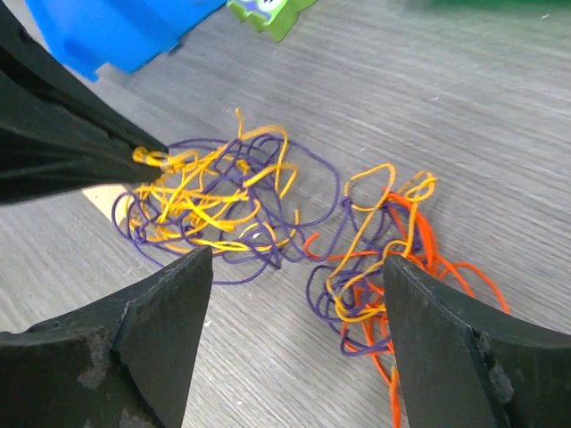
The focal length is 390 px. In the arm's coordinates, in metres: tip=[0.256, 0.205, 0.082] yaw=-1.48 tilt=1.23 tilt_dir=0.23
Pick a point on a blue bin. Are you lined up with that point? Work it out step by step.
Blue bin: at (97, 31)
Where the gripper would land if it went straight down: (345, 283)
Offset right in the picture ~ -0.164 m
Offset up in the picture ~ 0.182 m
Picture right, in the arm's axes = (cos(yaw), sin(yaw)) = (cos(-1.48), sin(-1.48)) = (0.091, -0.996)
Picture up, in the arm's axes = (-sin(yaw), cos(yaw)) = (0.996, 0.091)
Move = offset right * picture right + offset up * picture up = -0.164 * (0.091, -0.996) + 0.182 * (0.996, 0.091) = (0.166, 0.180) m
New position = tip + move = (0.256, 0.205) + (0.166, 0.180) = (0.422, 0.385) m
Length of the move = sqrt(0.166**2 + 0.180**2) = 0.245 m
Lined up (within 0.02 m)? 0.245 >= 0.02, so no
